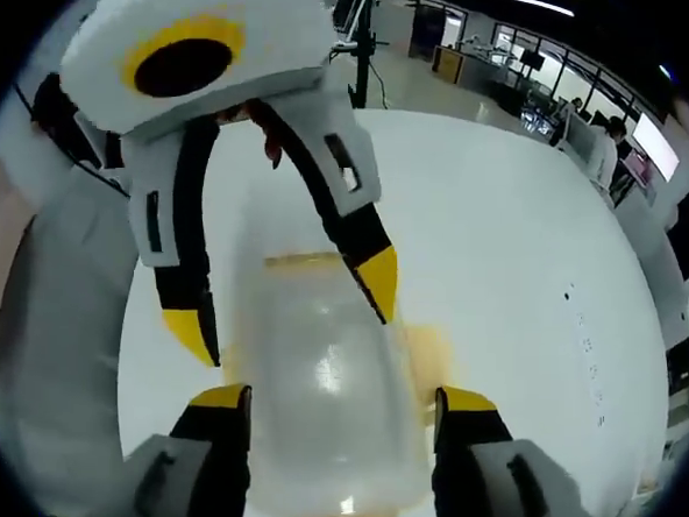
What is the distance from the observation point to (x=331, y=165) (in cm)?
9.1

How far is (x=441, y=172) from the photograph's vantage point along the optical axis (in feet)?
1.19

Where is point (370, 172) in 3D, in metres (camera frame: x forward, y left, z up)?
(0.098, -0.011, 0.036)

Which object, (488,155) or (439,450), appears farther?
(488,155)

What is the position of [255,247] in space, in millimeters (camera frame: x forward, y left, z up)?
(263, 100, 13)

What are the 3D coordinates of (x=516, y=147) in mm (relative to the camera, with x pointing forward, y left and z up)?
(493, -462, 307)

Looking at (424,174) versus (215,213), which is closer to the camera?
(215,213)

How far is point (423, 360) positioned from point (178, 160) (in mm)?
227

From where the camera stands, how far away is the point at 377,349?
0.678 ft

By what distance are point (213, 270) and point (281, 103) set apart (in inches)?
8.61

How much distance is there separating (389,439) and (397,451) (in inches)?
0.55

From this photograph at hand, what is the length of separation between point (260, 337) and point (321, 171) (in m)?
0.17

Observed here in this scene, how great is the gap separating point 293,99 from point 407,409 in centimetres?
22.5

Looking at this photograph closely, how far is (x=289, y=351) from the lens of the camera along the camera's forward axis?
7.96 inches

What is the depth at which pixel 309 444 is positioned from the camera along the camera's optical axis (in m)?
0.16

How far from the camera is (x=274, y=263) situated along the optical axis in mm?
250

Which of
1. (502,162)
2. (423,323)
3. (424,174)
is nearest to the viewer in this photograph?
(423,323)

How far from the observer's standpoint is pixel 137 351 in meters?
0.18

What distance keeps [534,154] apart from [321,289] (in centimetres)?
70.7

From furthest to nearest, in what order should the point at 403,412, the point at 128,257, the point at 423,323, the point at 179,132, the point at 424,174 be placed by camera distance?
the point at 424,174 → the point at 128,257 → the point at 423,323 → the point at 403,412 → the point at 179,132

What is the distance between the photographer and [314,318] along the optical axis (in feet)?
0.72

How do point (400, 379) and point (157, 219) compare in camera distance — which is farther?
point (400, 379)

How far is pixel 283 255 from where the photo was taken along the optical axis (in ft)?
0.84
